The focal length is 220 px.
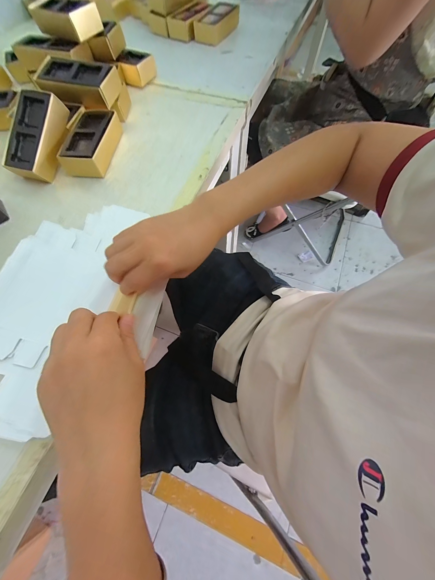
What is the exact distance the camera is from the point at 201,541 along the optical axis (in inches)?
28.39

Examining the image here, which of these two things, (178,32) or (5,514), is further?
(178,32)

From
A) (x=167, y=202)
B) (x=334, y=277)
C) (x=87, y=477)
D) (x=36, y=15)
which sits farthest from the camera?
(x=334, y=277)

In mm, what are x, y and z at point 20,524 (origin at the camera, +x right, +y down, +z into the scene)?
(-164, 195, 181)

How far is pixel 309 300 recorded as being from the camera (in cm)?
31.6

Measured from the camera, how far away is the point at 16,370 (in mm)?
213

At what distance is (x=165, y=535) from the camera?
0.703 metres

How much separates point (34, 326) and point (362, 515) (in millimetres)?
314

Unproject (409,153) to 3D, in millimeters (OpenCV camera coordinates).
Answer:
(175, -124, 198)

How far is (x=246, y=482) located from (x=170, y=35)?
3.284 feet

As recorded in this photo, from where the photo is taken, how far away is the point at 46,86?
1.125 feet

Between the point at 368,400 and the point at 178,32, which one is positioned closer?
the point at 368,400

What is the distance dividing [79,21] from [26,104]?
0.574ft

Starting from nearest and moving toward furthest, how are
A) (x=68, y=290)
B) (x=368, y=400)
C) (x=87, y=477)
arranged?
1. (x=87, y=477)
2. (x=368, y=400)
3. (x=68, y=290)

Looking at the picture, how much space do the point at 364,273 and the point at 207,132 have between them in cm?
101.0

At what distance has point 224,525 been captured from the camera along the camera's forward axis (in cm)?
70.4

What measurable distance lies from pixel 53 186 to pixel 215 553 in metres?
1.115

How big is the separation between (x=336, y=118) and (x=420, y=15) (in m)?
0.221

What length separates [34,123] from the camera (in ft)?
1.036

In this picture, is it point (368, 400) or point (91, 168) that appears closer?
point (368, 400)

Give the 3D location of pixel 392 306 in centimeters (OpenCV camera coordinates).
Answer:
(14.1, 1.3, 17.5)

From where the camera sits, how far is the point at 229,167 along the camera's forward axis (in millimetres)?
461

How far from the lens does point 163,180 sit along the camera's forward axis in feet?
1.097
